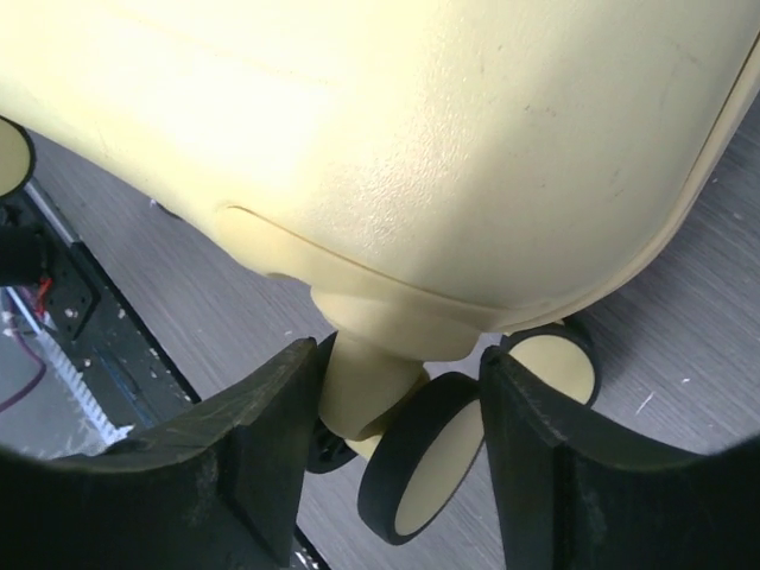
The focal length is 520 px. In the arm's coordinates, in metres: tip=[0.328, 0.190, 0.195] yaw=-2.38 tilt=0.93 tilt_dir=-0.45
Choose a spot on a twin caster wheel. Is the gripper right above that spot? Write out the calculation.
Twin caster wheel: pixel (425, 451)
Spot straight below the gripper: (396, 353)
Offset right in the picture: about 0.013 m
Offset up in the picture: about -0.025 m
Picture right, in the arm's axes = (cos(yaw), sin(yaw)) = (cos(-2.38), sin(-2.38)) = (-0.724, -0.690)
Picture up, in the arm's axes = (-sin(yaw), cos(yaw)) = (0.690, -0.724)
Move = offset right * picture right + offset up * picture up = 0.013 * (-0.724, -0.690) + (-0.025) * (0.690, -0.724) = (-0.027, 0.009) m
New position = tip + move = (0.328, 0.190) + (-0.027, 0.009) = (0.301, 0.199) m
Distance to move = sqrt((-0.027)^2 + 0.009^2) = 0.028 m
Lined up (within 0.02 m)? 0.028 >= 0.02, so no
